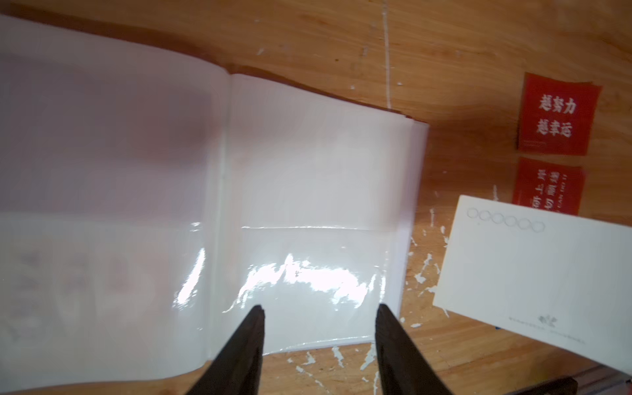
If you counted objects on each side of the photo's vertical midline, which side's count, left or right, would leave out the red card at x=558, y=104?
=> Left
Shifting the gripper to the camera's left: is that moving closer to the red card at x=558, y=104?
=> No
